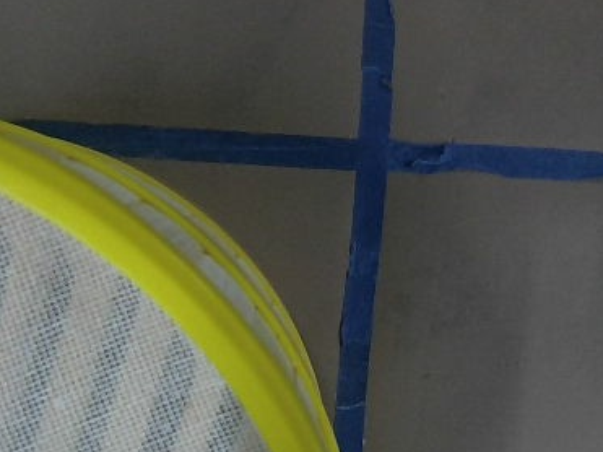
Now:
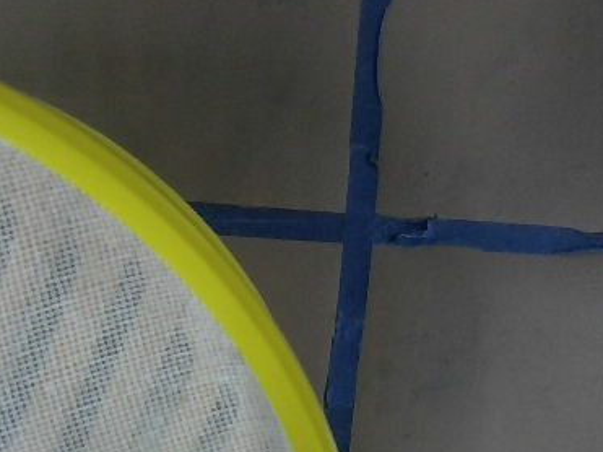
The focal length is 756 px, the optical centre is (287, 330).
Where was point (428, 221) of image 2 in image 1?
[445, 147]
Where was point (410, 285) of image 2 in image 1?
[428, 214]
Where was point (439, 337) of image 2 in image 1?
[460, 270]
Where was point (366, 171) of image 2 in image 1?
[379, 94]
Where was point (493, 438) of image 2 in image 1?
[520, 378]
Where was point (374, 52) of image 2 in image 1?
out of view
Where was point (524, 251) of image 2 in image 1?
[549, 177]
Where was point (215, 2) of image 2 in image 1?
out of view
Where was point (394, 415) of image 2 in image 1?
[413, 353]
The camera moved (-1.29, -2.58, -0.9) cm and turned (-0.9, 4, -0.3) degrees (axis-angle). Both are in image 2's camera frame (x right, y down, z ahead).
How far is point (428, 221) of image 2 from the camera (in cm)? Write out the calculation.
Same point in image 1: (445, 147)
Lens distortion: small
Without the rotation = (445, 147) rotated by (0.9, -4, 0.3) degrees = (392, 137)
Shift in y = 137 - 221 = -84 px
Pixels from centre = 137 - 330 = -193 px
Depth = (focal length · move down - pixels from centre · move ahead) / shift = (756 · (-2.58) - (-193) · (-0.9)) / (-84) = (-1950.48 - 173.7) / (-84) = -2124.18 / (-84) = 25.3 cm
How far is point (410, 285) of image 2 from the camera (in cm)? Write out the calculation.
Same point in image 1: (428, 214)
Lens distortion: small
Without the rotation = (428, 214) rotated by (0.9, -4, 0.3) degrees = (375, 204)
Shift in y = 204 - 285 = -81 px
Pixels from centre = 204 - 330 = -126 px
Depth = (focal length · move down - pixels from centre · move ahead) / shift = (756 · (-2.58) - (-126) · (-0.9)) / (-81) = (-1950.48 - 113.4) / (-81) = -2063.88 / (-81) = 25.5 cm
